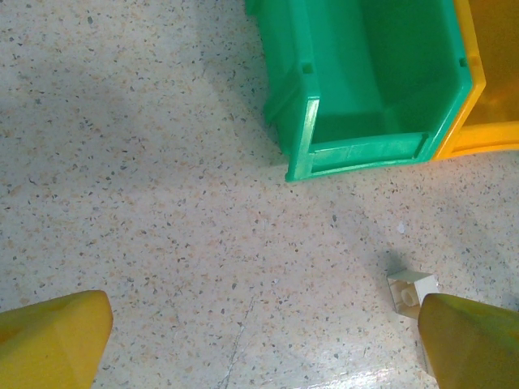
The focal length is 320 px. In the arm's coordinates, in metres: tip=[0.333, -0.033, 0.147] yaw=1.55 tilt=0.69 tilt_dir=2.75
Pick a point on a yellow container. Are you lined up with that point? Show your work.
Yellow container: pixel (487, 126)
Spot straight below the gripper: (209, 273)
Error right in the image ≈ 0.212 m
Error up in the image ≈ 0.114 m
Image right, in the arm's axes = (cos(yaw), sin(yaw)) = (cos(1.55), sin(1.55)) = (0.021, 1.000)
Image up, in the arm's axes = (-sin(yaw), cos(yaw)) = (-1.000, 0.021)
Move = error right × image right + error up × image up = 0.212 × (0.021, 1.000) + 0.114 × (-1.000, 0.021) = (-0.110, 0.214) m
Target = tip + move = (0.333, -0.033) + (-0.110, 0.214) = (0.223, 0.181) m
Distance to move = √((-0.110)² + 0.214²) = 0.241 m
Lined up (within 0.02 m)? 0.241 ≥ 0.02, so no
